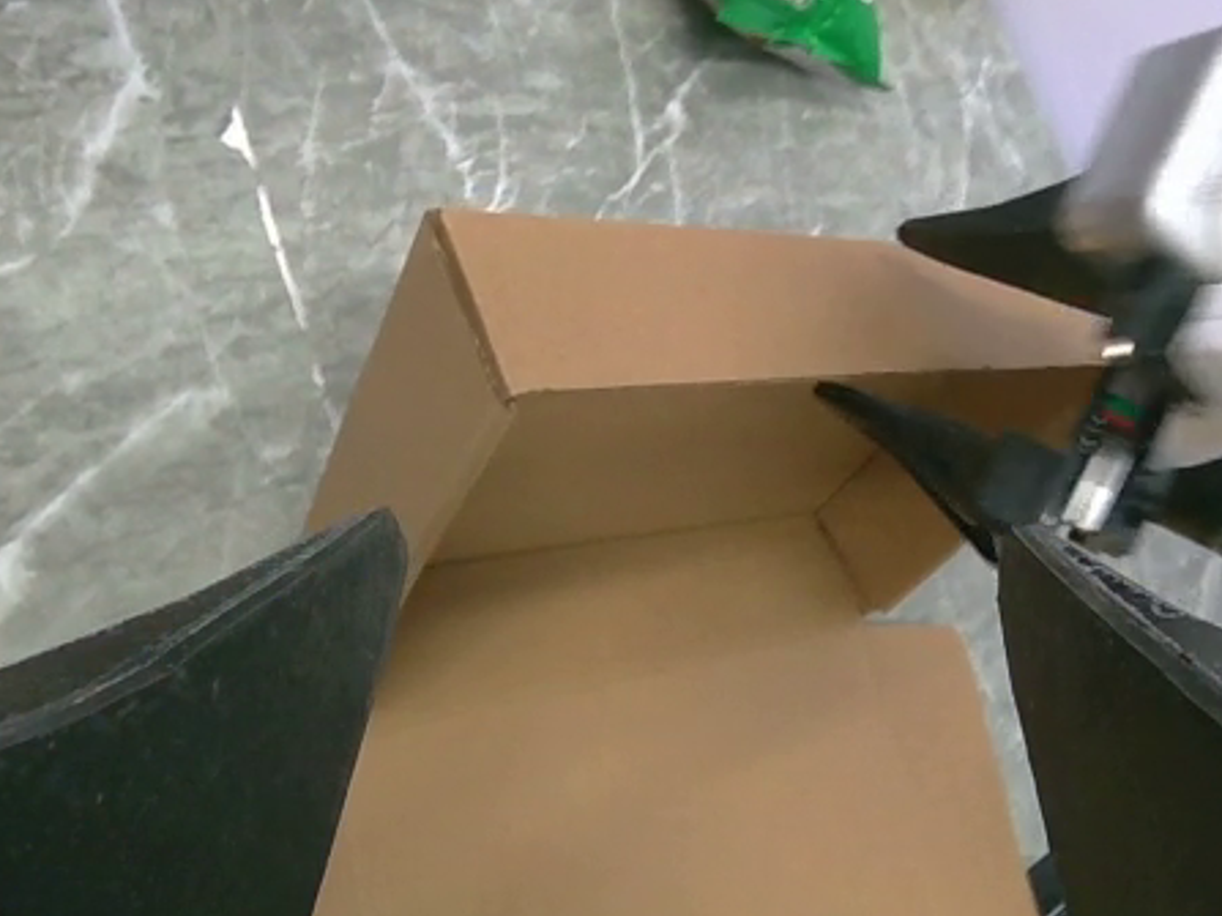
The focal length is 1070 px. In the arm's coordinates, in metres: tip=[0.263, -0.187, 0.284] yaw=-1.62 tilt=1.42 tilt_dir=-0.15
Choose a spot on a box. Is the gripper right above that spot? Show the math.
Box: pixel (676, 807)
Where the gripper would land: (243, 787)
Error right in the picture: about 0.160 m
Error up in the picture: about 0.010 m
Picture right, in the arm's axes = (cos(yaw), sin(yaw)) = (cos(-1.62), sin(-1.62)) = (-0.049, -0.999)
Picture up, in the arm's axes = (-sin(yaw), cos(yaw)) = (0.999, -0.049)
Move = error right * picture right + error up * picture up = 0.160 * (-0.049, -0.999) + 0.010 * (0.999, -0.049) = (0.002, -0.160) m
Goal = tip + move = (0.263, -0.187) + (0.002, -0.160) = (0.265, -0.347) m
Distance to move = sqrt(0.002^2 + (-0.160)^2) = 0.160 m
Lined up (within 0.02 m)? 0.160 >= 0.02, so no
